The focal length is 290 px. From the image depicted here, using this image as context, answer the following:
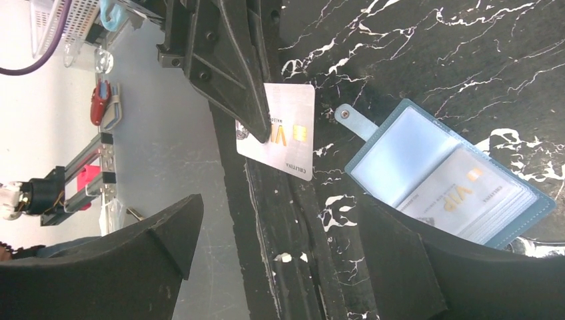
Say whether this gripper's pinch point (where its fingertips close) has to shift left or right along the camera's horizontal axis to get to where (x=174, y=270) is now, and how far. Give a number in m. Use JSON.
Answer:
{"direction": "left", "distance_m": 0.039}

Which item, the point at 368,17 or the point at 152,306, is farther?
the point at 368,17

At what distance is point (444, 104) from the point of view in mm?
291

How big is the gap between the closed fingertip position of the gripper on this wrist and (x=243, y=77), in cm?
8.6

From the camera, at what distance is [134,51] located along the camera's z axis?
727 millimetres

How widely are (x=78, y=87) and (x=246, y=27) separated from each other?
255.5 centimetres

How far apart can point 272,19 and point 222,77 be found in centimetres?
5.3

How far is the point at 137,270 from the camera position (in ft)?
0.269

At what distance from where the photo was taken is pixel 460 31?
289 mm

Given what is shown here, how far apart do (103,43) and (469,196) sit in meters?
1.000

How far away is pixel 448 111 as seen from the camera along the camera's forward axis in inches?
11.35

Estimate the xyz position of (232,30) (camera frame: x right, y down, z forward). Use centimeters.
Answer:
(-3.0, -8.0, 17.4)

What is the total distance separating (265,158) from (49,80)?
2540 millimetres

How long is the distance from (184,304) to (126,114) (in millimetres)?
478

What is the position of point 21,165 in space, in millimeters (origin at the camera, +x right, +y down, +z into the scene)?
(-1613, 16, 1763)

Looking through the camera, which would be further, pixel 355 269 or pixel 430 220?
pixel 355 269

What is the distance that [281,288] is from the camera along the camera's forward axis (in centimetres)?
38.9

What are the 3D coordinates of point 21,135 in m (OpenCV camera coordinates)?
(-1.661, -0.178, 1.815)

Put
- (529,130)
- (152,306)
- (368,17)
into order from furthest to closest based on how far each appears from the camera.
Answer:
(368,17)
(529,130)
(152,306)

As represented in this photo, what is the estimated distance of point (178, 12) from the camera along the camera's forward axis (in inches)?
7.72

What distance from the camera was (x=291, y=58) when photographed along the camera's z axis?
1.368 feet

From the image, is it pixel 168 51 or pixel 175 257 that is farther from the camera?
pixel 168 51

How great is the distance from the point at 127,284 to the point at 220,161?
413 mm

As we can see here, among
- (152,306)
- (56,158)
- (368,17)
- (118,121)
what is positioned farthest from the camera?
(56,158)

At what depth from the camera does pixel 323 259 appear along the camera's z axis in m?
0.358

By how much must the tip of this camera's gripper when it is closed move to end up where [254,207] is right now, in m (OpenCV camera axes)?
(-0.040, 0.047, 0.278)

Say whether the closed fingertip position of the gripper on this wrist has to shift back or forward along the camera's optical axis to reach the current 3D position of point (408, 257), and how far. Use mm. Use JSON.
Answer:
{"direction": "back", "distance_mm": 61}
